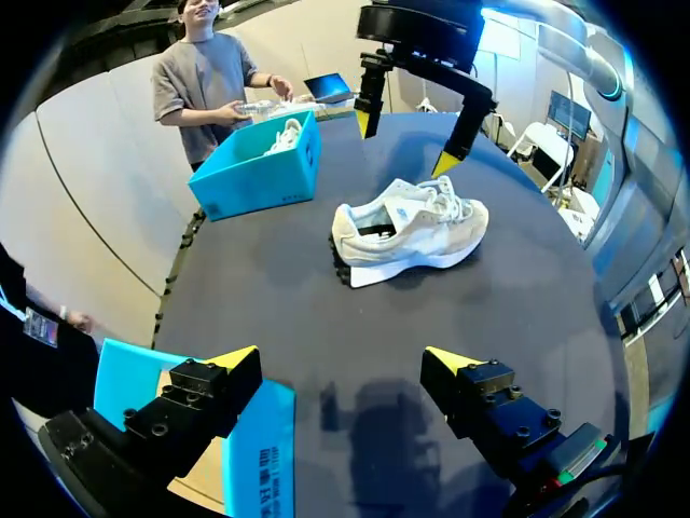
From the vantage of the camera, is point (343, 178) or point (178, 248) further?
point (178, 248)

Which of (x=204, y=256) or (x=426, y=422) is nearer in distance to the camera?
(x=426, y=422)

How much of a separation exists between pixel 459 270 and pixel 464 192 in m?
0.232

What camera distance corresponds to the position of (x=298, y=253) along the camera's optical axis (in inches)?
16.74

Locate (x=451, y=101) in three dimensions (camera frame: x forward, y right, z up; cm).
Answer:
(160.0, 104.2, 156.1)

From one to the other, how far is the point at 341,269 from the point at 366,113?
0.765 feet

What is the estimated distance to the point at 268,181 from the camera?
473mm

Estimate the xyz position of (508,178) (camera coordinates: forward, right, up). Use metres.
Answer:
(0.481, 0.462, 0.239)

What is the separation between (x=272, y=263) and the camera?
0.420 metres

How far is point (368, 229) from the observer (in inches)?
14.33

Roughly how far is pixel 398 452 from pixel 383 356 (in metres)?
0.136

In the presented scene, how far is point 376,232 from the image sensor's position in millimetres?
362

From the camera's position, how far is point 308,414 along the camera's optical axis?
0.250m

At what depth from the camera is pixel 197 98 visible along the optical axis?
0.610 metres

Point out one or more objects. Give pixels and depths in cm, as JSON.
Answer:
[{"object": "shoe", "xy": [410, 227], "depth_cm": 29.0}]

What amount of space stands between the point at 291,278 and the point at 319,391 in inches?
7.72

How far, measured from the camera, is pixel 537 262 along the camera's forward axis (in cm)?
32.0

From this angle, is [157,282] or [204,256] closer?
[204,256]
